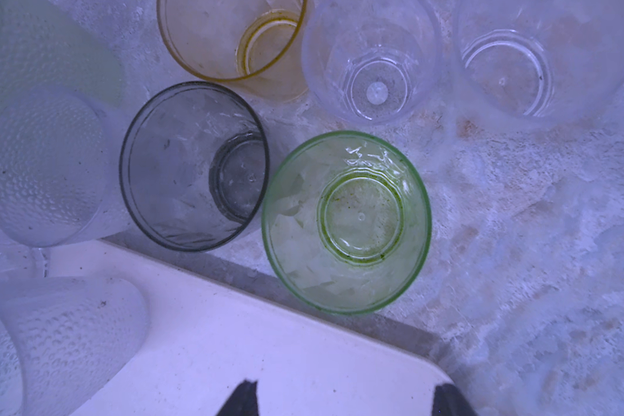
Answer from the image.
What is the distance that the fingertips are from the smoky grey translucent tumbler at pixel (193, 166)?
7.0 inches
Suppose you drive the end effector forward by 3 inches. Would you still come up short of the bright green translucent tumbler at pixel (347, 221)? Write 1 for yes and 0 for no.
1
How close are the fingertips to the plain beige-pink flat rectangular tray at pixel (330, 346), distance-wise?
6.0 inches
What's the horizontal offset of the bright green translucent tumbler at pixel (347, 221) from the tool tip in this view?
0.1 inches right
